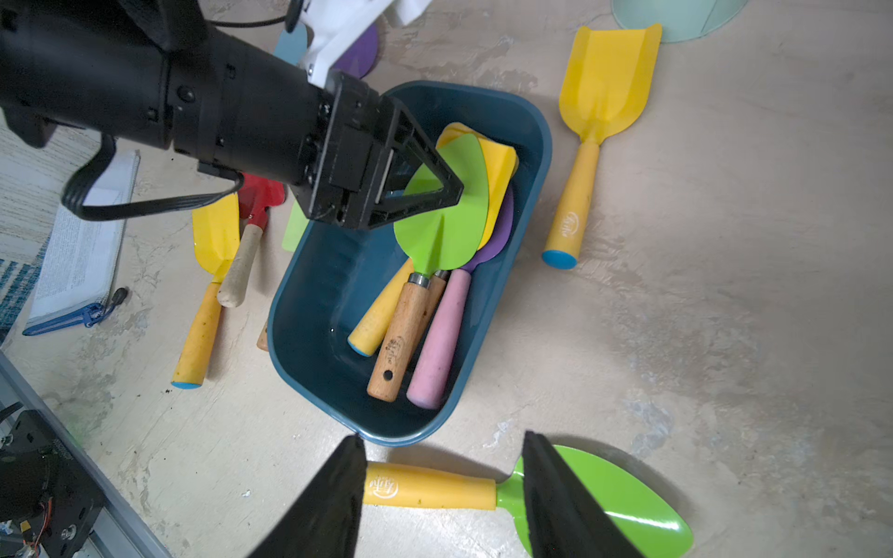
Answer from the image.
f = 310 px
### If I nudge the yellow handle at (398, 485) closer to the yellow shovel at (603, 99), which way does it travel in the photo, right or left?
right

### If you index the photo as a matrix with rows counted from the top, does the yellow handle sit in a later row than the yellow shovel?
yes

### From the camera's angle, does the yellow shovel head right if it's pushed away from the yellow handle?
yes

### With a gradient filter shading the lower part of the frame, which of the yellow shovel or the yellow handle receives heavier shading?
the yellow handle

